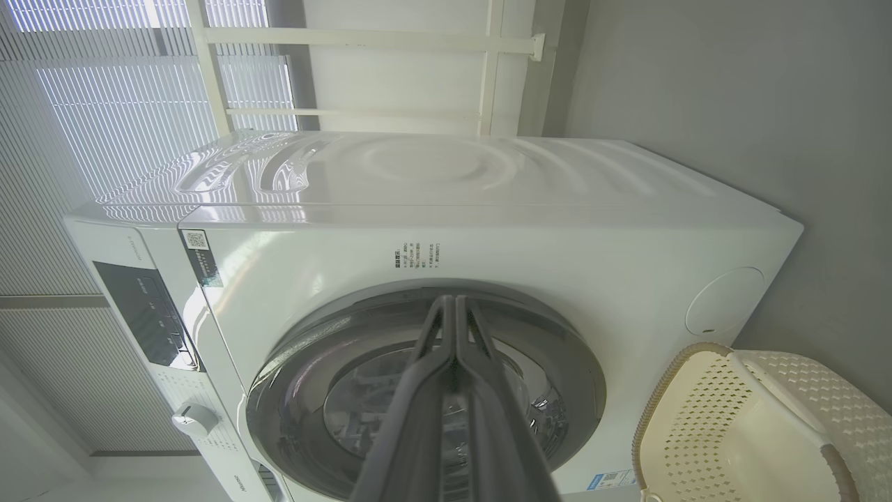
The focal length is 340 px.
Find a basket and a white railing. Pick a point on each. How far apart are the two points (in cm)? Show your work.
Basket: at (760, 431), depth ≈ 46.0 cm
White railing: at (490, 44), depth ≈ 109.3 cm
Gap in the image plane ≈ 102.3 cm
Depth gap = 109.3 - 46.0 = 63.3 cm
Distance = sqrt(gap in the image plane^2 + depth gap^2) = sqrt(102.3^2 + 63.3^2) = 120.3 cm
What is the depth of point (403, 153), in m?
0.594
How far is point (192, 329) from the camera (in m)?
0.406
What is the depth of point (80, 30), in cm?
99.6
